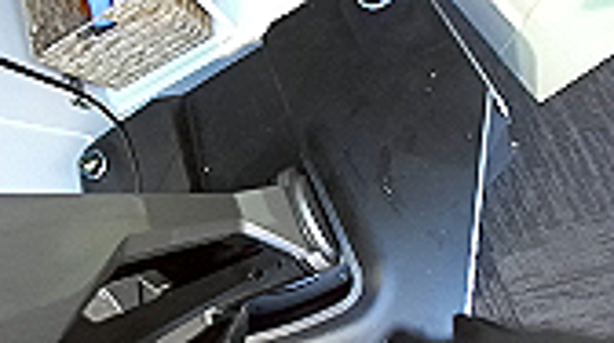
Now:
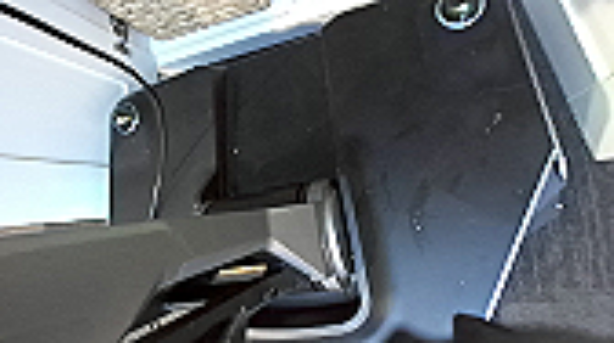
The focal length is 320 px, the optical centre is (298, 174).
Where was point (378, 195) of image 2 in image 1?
[345, 172]
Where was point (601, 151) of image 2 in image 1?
[540, 92]
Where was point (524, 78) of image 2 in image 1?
[445, 34]
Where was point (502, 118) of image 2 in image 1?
[437, 75]
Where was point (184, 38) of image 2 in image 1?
[138, 82]
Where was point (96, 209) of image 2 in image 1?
hidden
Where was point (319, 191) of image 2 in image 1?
[286, 177]
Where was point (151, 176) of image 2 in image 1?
hidden
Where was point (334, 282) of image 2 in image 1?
[320, 258]
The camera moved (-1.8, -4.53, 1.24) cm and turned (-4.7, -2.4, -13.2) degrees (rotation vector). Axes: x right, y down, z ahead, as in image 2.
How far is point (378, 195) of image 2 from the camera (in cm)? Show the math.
Match in image 1: (345, 172)
Lens distortion: small
Without the rotation = (345, 172) rotated by (4.7, 2.4, 13.2) degrees = (361, 158)
Parallax in y = 158 - 195 = -37 px
Pixels from centre = 158 - 174 = -16 px
Depth = (focal length × move down - pixels from centre × move ahead) / parallax = (320 × (-4.53) - (-16) × 1.24) / (-37) = (-1449.6 - (-19.84)) / (-37) = -1429.76 / (-37) = 38.6 cm
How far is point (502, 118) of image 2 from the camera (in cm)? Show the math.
Match in image 1: (437, 75)
Lens distortion: small
Without the rotation = (437, 75) rotated by (4.7, 2.4, 13.2) degrees = (480, 81)
Parallax in y = 81 - 118 = -37 px
Pixels from centre = 81 - 174 = -93 px
Depth = (focal length × move down - pixels from centre × move ahead) / parallax = (320 × (-4.53) - (-93) × 1.24) / (-37) = (-1449.6 - (-115.32)) / (-37) = -1334.28 / (-37) = 36.1 cm
